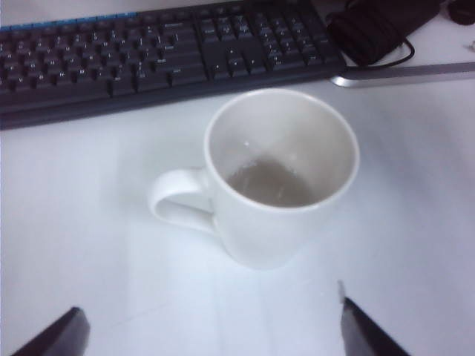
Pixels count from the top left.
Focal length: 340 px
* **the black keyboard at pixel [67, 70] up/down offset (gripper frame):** up by 0.01 m
